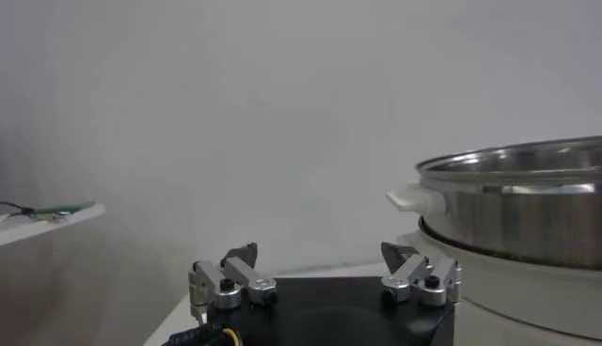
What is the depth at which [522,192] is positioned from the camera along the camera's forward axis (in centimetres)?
24.1

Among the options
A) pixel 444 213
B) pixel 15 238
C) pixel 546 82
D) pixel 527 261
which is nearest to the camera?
pixel 527 261

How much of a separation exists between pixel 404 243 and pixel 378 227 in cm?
29.0

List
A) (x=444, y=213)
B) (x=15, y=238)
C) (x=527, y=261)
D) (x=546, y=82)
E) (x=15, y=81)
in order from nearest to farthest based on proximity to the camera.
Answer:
1. (x=527, y=261)
2. (x=444, y=213)
3. (x=15, y=238)
4. (x=546, y=82)
5. (x=15, y=81)

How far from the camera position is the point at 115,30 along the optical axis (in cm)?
63.9

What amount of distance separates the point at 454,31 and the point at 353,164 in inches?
13.11

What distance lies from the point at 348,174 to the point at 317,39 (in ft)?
0.924

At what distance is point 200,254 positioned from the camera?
0.681 m

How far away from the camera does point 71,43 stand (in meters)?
0.645

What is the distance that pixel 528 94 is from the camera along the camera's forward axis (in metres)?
0.615

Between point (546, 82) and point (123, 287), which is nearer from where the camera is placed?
point (546, 82)

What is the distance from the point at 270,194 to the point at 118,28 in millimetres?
468

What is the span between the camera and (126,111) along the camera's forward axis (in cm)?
65.7

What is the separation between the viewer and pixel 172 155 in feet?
2.175

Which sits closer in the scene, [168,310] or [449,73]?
[449,73]

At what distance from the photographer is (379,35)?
0.621 m

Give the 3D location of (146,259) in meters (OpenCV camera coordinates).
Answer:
(-0.354, 0.186, 0.688)

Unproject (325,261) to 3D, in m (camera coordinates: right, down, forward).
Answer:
(0.048, 0.186, 0.669)

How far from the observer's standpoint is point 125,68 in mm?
647

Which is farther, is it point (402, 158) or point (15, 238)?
point (402, 158)

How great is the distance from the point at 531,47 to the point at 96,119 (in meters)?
0.913

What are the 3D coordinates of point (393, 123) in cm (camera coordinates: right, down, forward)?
(18.5, -10.8, 63.5)

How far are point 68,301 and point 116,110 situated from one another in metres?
0.455
